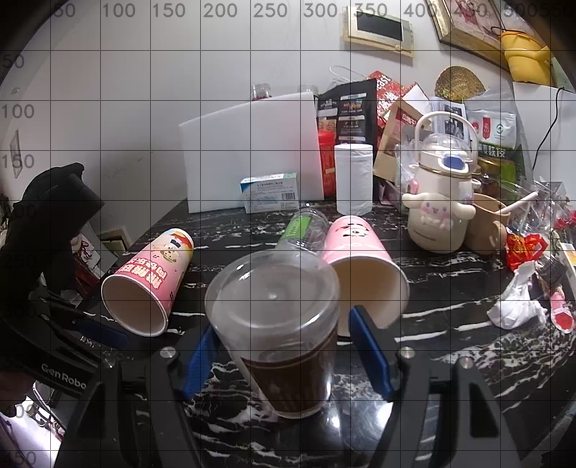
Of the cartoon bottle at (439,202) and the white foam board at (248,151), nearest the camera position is the cartoon bottle.
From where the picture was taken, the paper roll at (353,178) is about 0.374 m away.
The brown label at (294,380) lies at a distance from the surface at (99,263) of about 1.068 m.
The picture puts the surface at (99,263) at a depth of 0.735 m.
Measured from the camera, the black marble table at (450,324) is 0.175 m away.
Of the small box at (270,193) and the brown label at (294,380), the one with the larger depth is the small box.
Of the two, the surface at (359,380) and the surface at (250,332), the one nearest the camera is the surface at (250,332).
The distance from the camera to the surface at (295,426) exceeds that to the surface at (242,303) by 0.043 m.
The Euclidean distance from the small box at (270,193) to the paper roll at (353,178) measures 0.175 m.
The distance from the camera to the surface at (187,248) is 0.303 m.
